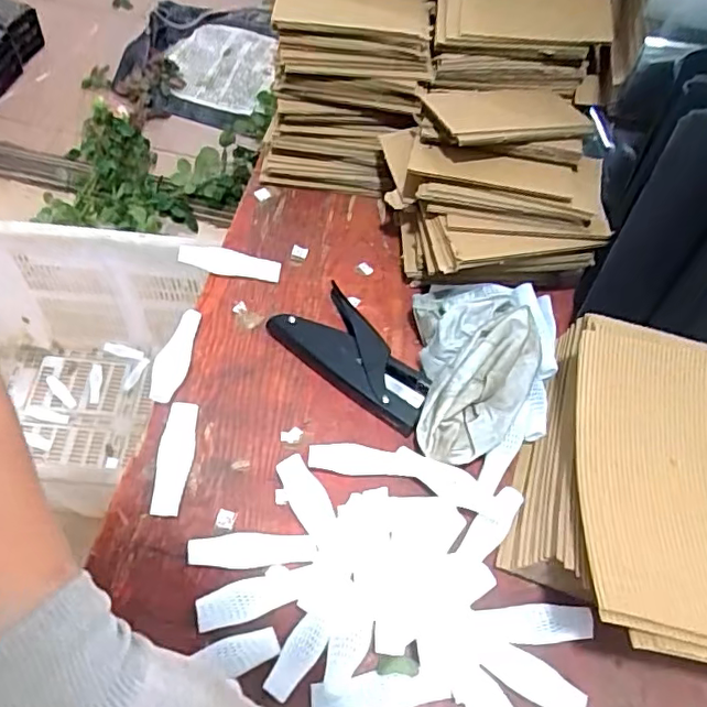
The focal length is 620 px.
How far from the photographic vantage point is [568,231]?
0.525m

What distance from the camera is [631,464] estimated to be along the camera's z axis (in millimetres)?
420

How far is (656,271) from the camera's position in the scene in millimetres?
492

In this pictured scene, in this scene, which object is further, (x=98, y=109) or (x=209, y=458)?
(x=98, y=109)

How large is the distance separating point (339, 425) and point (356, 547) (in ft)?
0.344

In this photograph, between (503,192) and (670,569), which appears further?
(503,192)

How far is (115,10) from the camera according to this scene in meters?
2.154

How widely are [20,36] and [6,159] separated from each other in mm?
490

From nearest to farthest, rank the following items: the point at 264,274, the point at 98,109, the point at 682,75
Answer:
the point at 682,75, the point at 264,274, the point at 98,109

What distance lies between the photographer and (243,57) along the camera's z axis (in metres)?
2.045

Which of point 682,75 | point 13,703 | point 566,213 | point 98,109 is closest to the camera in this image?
point 13,703

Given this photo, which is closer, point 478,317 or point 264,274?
point 478,317

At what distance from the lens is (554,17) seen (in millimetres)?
622

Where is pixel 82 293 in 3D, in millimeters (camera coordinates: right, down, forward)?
(-583, -129, 1323)

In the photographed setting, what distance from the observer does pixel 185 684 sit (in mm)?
234

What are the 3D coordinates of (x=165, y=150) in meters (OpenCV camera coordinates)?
(-0.590, -0.638, 1.936)

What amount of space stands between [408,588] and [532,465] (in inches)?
5.69

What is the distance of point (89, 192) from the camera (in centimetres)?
171.4

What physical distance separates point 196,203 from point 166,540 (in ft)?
4.478

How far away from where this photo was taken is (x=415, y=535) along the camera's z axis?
458 millimetres

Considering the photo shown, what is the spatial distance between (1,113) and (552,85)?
1869 mm

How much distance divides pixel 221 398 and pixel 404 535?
7.39 inches

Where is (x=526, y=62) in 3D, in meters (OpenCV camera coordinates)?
(0.163, -0.274, 0.579)
